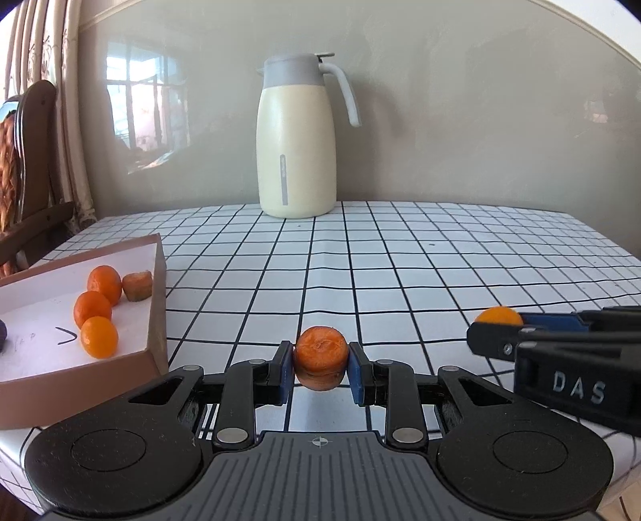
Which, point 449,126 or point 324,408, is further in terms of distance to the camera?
point 449,126

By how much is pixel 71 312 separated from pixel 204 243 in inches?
8.26

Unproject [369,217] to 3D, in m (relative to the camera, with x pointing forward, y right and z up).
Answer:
(0.472, 0.080, 0.097)

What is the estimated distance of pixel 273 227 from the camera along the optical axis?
444 mm

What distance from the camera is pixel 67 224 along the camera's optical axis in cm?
53.2

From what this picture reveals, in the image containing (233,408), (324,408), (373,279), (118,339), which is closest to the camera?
(233,408)

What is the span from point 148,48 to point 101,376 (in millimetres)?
682

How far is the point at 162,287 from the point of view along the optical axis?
0.855ft

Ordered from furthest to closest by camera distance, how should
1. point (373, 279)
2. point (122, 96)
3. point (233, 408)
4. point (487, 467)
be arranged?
point (122, 96) > point (373, 279) > point (233, 408) > point (487, 467)

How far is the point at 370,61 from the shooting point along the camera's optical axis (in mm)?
457

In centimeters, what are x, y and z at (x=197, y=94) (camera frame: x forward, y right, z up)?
(49.1, -25.1, 37.5)

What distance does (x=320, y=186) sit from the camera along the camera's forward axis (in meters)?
0.458

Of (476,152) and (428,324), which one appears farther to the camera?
(476,152)

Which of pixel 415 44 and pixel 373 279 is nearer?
pixel 373 279

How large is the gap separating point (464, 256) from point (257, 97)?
0.470 meters

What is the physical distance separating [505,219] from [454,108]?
9.65 inches

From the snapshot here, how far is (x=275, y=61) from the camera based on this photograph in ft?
1.197

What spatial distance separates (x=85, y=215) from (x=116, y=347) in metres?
0.605

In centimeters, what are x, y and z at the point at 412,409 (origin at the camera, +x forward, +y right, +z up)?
(7.1, 2.4, -3.5)

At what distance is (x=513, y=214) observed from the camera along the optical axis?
49.9cm

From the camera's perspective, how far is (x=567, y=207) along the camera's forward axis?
558mm

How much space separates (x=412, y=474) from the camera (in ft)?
0.157

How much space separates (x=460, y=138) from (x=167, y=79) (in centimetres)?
62.9
